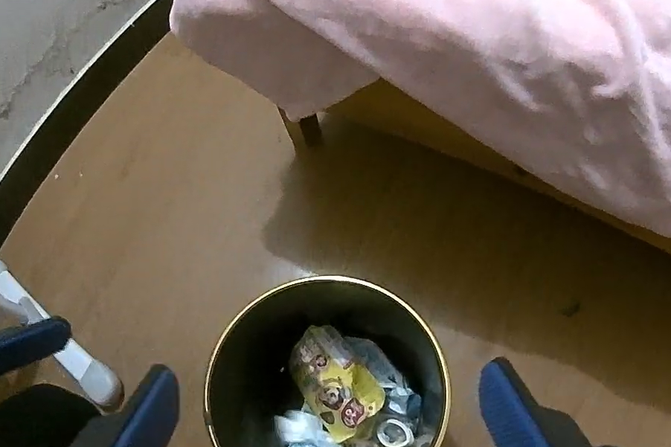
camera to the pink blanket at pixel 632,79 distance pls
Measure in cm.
The distance from the camera to the pink blanket at pixel 632,79 is 28.9 cm.

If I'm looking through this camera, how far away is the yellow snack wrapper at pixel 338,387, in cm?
The depth of the yellow snack wrapper at pixel 338,387 is 52.8 cm.

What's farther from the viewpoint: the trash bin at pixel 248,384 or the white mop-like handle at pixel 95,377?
Depth comparison of the trash bin at pixel 248,384 and the white mop-like handle at pixel 95,377: the farther is the white mop-like handle.

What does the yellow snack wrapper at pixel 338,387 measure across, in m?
To grasp the yellow snack wrapper at pixel 338,387, the gripper must open about 0.083 m.

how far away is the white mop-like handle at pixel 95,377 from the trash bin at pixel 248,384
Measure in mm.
A straight line from the trash bin at pixel 248,384 to the white mop-like handle at pixel 95,377 would be 346 mm long.

